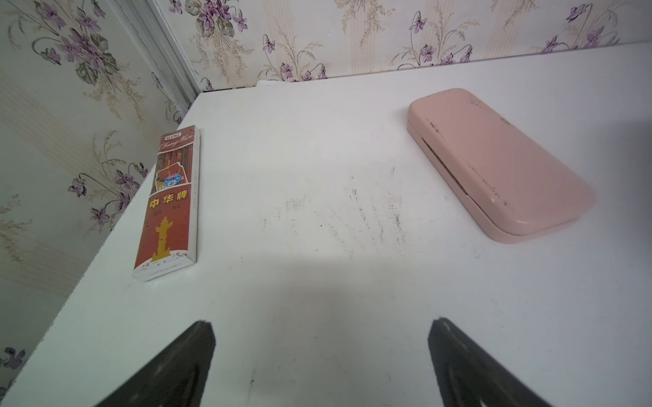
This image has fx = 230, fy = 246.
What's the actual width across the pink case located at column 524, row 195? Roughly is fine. 3in
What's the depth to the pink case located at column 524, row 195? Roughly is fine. 7in
